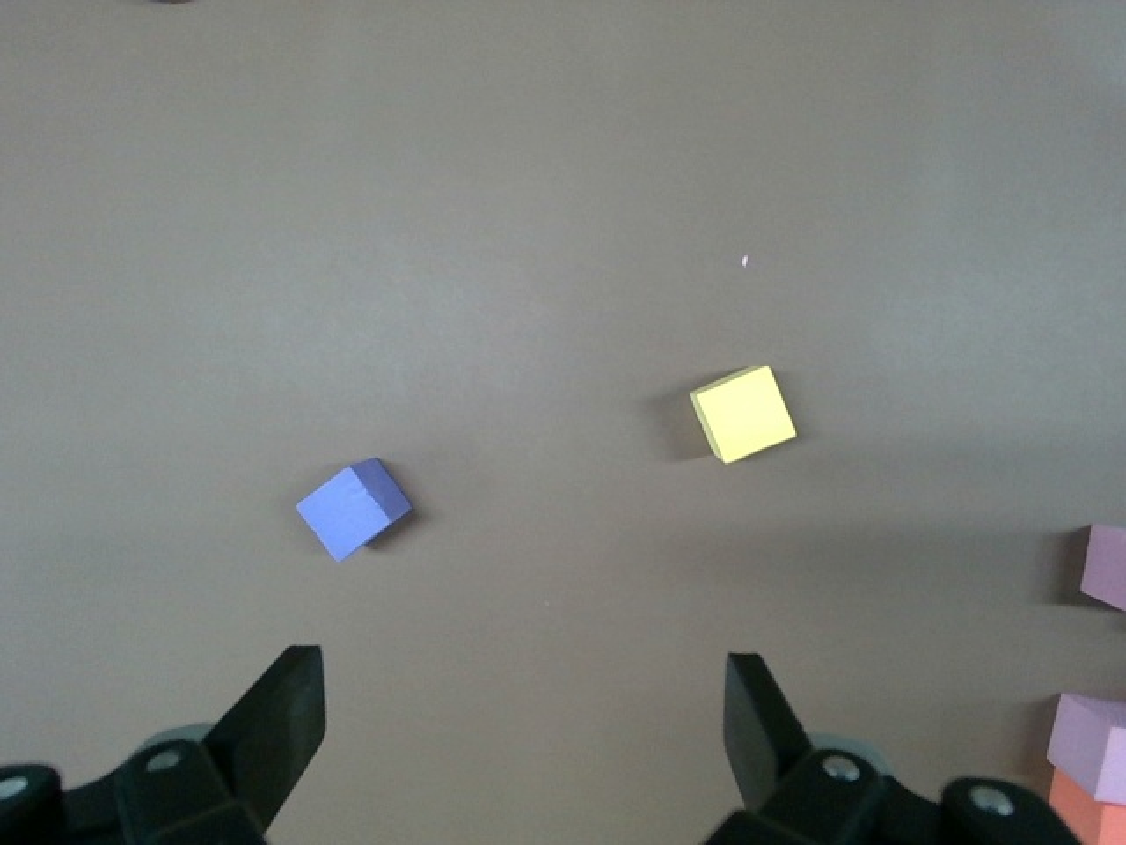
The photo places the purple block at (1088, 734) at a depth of 21.9 inches.
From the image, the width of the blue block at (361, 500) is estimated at 3.1 inches.
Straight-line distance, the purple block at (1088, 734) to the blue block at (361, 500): 24.7 inches.
